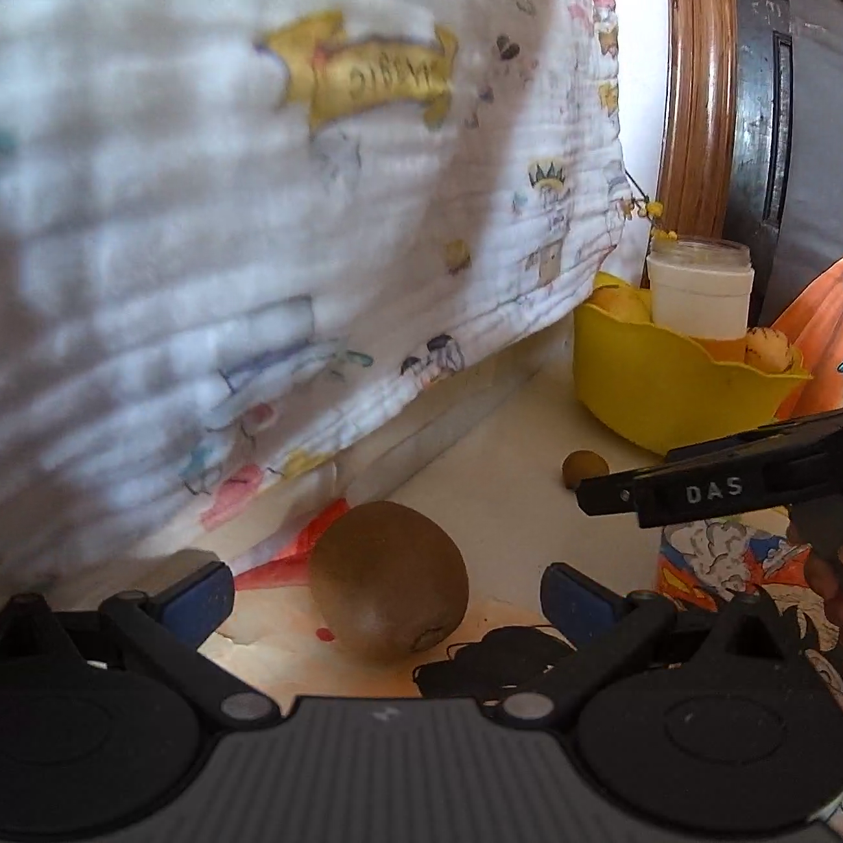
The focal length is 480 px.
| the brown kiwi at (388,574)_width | 5.4 cm |
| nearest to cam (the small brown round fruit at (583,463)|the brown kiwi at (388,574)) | the brown kiwi |
